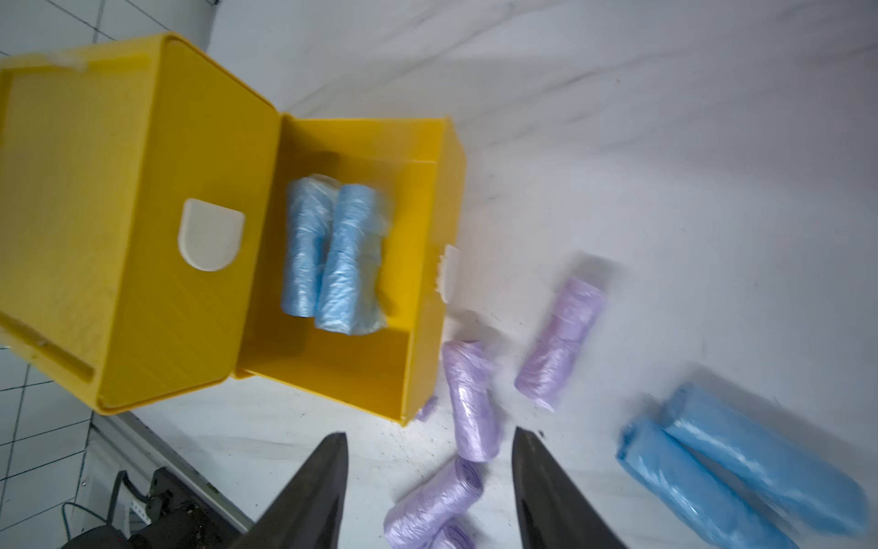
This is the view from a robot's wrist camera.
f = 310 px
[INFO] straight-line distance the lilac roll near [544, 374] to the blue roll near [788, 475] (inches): 6.1
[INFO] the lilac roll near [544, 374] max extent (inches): 4.0
